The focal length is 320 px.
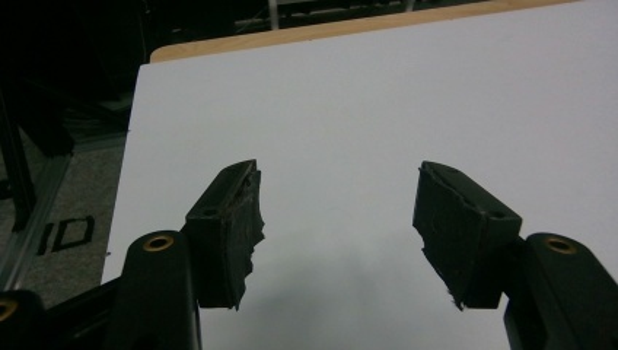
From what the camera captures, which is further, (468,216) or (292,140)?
(292,140)

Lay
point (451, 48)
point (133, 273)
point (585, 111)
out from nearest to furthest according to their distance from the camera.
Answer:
point (133, 273), point (585, 111), point (451, 48)

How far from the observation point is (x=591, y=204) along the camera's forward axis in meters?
0.21

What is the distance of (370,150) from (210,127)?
13.9cm

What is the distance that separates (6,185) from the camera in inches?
44.55

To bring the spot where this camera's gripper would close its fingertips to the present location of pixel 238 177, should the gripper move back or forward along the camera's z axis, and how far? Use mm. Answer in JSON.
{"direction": "back", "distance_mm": 23}

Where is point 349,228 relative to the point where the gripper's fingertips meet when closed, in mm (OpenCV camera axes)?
(15, 26, 85)

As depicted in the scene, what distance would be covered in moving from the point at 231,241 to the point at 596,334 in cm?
7.0

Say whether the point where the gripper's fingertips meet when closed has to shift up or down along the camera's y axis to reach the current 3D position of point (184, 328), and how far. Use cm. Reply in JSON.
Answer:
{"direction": "down", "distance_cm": 1.7}

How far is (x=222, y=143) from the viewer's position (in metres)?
0.26

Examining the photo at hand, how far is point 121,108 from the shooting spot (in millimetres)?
1335

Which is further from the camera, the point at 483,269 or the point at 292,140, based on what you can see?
the point at 292,140

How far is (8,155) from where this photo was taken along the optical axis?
3.344ft

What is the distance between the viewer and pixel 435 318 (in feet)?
0.52

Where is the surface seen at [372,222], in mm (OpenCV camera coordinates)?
(40, 30, 201)

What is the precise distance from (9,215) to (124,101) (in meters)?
0.58

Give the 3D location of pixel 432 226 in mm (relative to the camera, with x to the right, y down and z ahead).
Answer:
(37, 15, 94)

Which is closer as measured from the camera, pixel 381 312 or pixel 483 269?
pixel 483 269

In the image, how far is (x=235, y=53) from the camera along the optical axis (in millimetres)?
374

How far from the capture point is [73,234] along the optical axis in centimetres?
102.8

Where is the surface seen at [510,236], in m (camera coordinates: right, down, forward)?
(0.046, 0.014, 0.072)

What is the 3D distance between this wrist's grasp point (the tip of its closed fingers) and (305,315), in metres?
0.08

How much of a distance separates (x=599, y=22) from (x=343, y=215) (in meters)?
0.46

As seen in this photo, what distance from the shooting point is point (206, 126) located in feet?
0.91

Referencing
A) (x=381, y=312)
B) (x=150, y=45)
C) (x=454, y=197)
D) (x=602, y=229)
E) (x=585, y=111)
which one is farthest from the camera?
(x=150, y=45)

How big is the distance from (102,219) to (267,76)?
3.331 ft

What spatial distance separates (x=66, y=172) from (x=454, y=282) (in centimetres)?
151.3
